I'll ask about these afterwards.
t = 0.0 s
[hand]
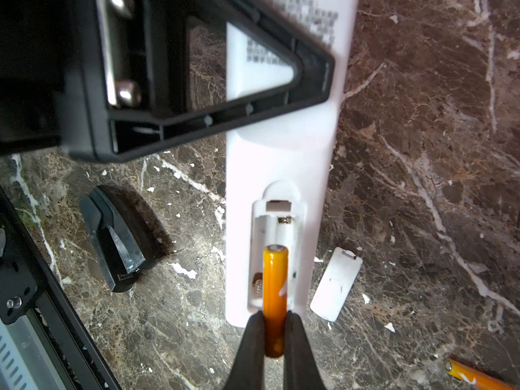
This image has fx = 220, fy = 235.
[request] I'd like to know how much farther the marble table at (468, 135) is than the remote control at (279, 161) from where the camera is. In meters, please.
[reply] 0.083
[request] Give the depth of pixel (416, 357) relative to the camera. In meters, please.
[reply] 0.172
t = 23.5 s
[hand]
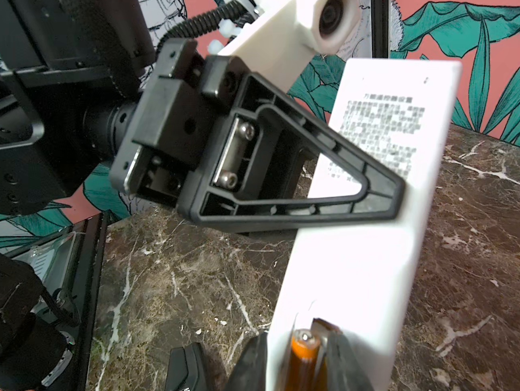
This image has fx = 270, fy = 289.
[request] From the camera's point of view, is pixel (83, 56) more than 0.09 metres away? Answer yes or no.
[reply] yes
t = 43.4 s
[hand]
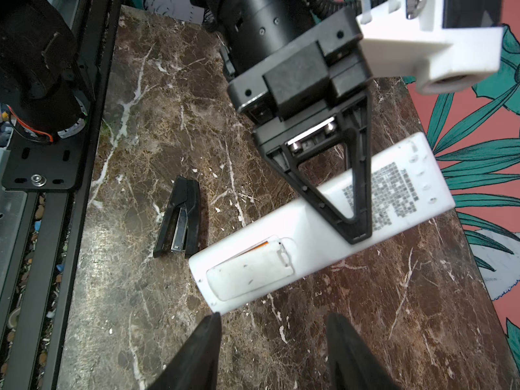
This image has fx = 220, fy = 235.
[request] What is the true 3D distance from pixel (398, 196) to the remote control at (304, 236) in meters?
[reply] 0.064
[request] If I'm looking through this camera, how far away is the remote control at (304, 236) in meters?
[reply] 0.146
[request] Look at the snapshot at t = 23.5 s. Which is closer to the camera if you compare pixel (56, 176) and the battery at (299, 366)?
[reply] battery at (299, 366)
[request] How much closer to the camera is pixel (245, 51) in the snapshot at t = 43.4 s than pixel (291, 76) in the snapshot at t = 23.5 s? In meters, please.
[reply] 0.034
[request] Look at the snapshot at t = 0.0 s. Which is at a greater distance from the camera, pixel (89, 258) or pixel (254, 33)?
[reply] pixel (89, 258)
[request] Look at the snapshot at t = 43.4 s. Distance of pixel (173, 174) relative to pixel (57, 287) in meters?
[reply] 0.181
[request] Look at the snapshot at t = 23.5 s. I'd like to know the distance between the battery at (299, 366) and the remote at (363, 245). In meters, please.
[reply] 0.046
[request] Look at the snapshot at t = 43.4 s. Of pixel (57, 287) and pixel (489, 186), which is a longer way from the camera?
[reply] pixel (489, 186)
